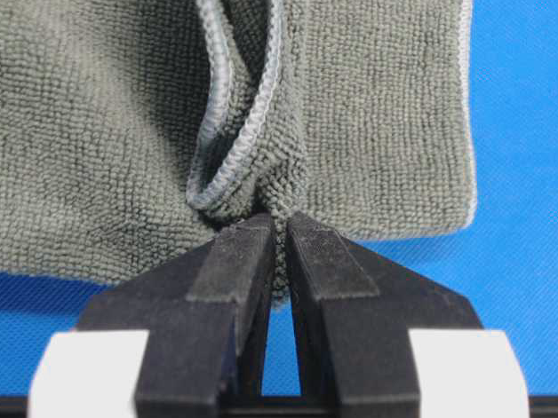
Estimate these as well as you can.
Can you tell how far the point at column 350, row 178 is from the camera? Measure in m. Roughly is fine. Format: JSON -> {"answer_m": 0.17}
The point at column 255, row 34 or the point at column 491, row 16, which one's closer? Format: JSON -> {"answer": "point at column 255, row 34"}
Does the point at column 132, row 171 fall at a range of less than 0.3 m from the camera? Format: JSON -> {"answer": true}
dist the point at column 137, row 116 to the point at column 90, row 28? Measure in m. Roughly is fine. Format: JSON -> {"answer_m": 0.03}
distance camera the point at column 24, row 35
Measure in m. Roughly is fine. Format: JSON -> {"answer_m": 0.16}
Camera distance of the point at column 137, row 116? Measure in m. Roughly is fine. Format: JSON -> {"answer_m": 0.16}
